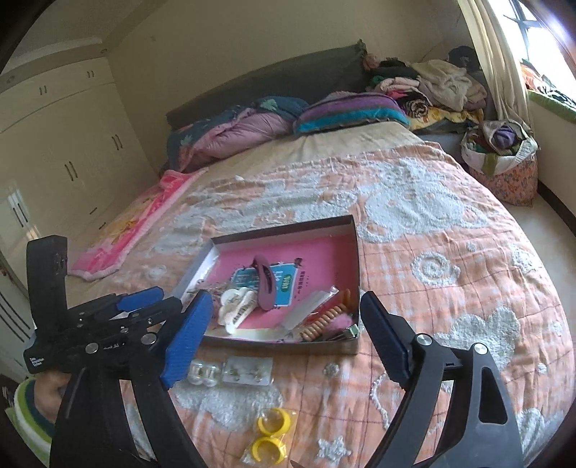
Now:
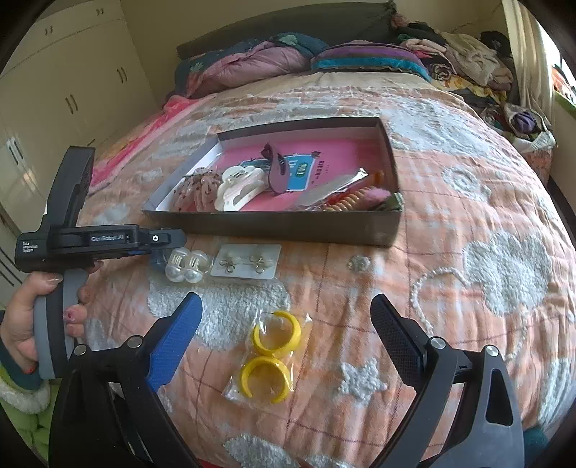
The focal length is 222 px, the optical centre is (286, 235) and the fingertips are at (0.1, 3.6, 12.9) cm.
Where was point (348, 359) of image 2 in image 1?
[323, 436]
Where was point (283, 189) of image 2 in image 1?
[271, 306]
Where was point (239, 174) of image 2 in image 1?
[235, 299]
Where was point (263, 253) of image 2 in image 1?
[260, 366]
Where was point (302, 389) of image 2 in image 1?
[293, 455]
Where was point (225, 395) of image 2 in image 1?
[243, 460]
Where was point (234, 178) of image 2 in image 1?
[231, 303]
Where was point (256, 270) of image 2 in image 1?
[255, 379]
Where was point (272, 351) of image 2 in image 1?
[271, 434]
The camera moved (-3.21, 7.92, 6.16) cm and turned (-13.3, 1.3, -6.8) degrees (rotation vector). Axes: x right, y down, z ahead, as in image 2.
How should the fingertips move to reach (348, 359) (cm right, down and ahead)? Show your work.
Same point in image 1: (323, 436)
Lens distortion: too large to triangulate
Estimated depth ≈ 13.3 cm
Right of the camera ≈ 4.4 cm
Down from the camera ≈ 8.6 cm
From the fingertips = (right, down, depth) − fingertips = (4.4, 8.6, 13.3) − (0.1, 3.6, 12.9) = (4.3, 5.0, 0.4) cm
Would closing now pinch that exact spot? no
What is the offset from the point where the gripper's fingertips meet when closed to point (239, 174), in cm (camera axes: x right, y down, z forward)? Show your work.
Same point in image 1: (235, 299)
Lens distortion: too large to triangulate
Estimated depth ≈ 24.4 cm
Right of the camera ≈ -5.4 cm
Down from the camera ≈ -7.0 cm
From the fingertips = (right, down, depth) − fingertips = (-5.4, -7.0, 24.4) − (0.1, 3.6, 12.9) = (-5.5, -10.6, 11.5) cm
Would closing now pinch that exact spot? no
